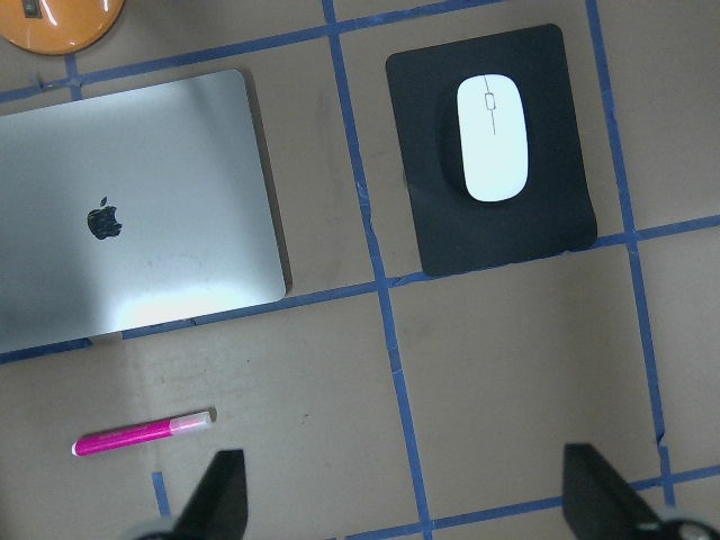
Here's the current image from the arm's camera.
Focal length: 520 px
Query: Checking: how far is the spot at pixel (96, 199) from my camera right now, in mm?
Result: 477
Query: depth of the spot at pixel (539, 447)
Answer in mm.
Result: 501
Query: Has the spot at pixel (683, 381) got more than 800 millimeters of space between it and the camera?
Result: no
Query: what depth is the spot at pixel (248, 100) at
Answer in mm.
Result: 479
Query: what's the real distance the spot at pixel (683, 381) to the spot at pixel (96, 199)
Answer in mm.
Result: 576
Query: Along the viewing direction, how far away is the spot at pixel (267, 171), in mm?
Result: 483
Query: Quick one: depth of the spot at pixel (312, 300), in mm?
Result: 492
